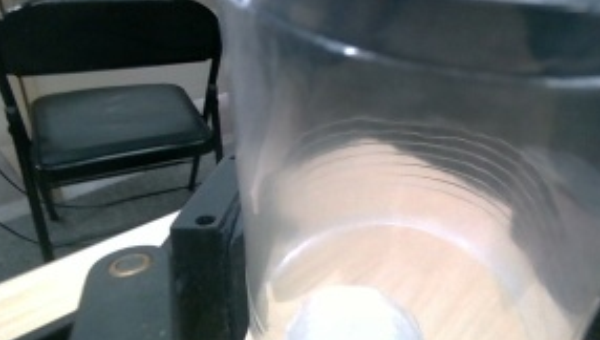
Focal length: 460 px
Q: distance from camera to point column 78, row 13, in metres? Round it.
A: approx. 0.89 metres
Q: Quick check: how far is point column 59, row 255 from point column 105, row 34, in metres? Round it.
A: approx. 0.71 metres
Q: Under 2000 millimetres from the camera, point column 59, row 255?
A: yes
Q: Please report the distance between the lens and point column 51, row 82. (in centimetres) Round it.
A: approx. 136 centimetres
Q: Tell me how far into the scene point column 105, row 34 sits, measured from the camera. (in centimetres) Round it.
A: approx. 94 centimetres
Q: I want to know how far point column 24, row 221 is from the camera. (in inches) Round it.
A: approx. 58 inches
